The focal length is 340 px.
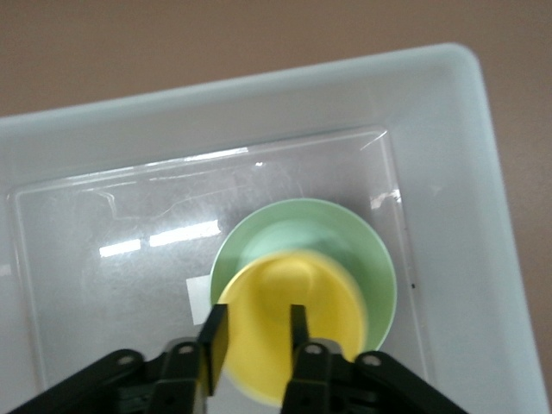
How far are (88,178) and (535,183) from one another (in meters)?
0.354

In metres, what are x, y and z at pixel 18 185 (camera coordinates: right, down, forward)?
(-0.198, -0.019, 0.252)

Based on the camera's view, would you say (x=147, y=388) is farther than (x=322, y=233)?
No

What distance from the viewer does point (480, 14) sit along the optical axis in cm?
27.3

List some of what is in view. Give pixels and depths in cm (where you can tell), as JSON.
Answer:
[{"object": "mint-green bowl", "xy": [372, 249], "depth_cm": 22.4}, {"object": "small white label", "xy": [197, 300], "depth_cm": 25.6}, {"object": "clear plastic box", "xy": [483, 172]}]

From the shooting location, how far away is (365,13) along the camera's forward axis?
10.65 inches

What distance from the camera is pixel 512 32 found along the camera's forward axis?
0.896 ft

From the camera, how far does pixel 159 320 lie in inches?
10.00

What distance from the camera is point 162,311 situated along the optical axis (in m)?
0.254

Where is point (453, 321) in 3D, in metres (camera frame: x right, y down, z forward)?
(0.116, 0.074, 0.221)

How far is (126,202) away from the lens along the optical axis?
0.257 metres

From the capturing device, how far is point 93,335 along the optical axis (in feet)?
0.827

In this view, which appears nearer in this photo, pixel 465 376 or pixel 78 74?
pixel 465 376

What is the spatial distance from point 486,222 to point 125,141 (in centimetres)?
21.2

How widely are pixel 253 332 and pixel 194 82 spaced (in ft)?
0.633

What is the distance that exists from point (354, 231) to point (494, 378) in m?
0.115

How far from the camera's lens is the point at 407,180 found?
25.3 cm

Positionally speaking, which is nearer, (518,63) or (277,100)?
(277,100)
